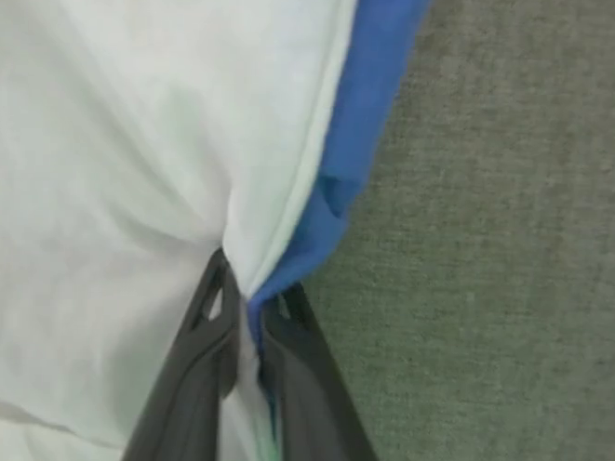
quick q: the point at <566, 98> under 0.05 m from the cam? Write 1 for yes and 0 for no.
0

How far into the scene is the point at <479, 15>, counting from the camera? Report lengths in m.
Roughly 0.109 m

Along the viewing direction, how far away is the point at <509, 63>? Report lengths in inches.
Roughly 4.3 in

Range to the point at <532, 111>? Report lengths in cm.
Roughly 11.2 cm

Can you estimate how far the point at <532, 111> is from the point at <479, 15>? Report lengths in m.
Roughly 0.025 m

